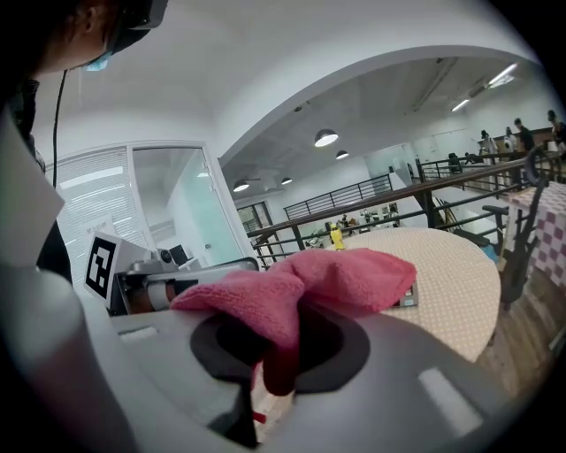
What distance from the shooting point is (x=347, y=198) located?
7501 mm

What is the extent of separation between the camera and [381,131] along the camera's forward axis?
504.1 cm

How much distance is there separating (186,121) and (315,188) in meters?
7.533

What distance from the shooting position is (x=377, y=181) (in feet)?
21.424

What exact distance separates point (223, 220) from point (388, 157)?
878.0cm

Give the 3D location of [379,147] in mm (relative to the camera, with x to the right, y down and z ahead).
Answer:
(4959, -4010, 5493)

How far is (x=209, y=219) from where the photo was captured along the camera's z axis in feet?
7.146

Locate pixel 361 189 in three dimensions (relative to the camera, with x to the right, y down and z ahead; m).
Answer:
(4.509, -2.038, 7.070)

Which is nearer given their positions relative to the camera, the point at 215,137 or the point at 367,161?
the point at 215,137

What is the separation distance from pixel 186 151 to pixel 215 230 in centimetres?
136.9

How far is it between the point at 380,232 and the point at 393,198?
392mm

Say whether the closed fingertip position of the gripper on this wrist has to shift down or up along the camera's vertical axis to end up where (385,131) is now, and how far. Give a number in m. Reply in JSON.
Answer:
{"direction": "up", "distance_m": 4.764}

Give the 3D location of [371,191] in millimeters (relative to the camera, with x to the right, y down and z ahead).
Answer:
(5047, -1903, 6786)

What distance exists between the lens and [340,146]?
6182 millimetres

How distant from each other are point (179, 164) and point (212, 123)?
3.327 feet

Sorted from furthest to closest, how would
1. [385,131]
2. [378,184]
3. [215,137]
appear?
[378,184]
[385,131]
[215,137]

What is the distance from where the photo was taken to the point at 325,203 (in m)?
8.126

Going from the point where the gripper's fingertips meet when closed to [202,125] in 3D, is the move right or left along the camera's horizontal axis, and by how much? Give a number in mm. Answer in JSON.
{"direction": "left", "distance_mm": 1368}

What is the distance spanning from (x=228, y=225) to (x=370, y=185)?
7.864 meters

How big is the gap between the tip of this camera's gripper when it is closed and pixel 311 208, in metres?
8.698

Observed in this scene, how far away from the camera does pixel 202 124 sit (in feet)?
5.732

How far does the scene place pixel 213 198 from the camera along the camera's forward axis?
6.415ft

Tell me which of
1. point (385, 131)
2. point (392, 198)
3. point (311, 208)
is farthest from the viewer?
point (311, 208)

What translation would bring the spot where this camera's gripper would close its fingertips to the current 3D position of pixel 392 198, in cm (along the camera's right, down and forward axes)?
(104.3, -30.2, 96.1)

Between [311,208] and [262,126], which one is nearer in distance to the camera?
[262,126]

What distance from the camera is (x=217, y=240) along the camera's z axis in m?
2.251

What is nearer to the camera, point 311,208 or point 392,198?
point 392,198
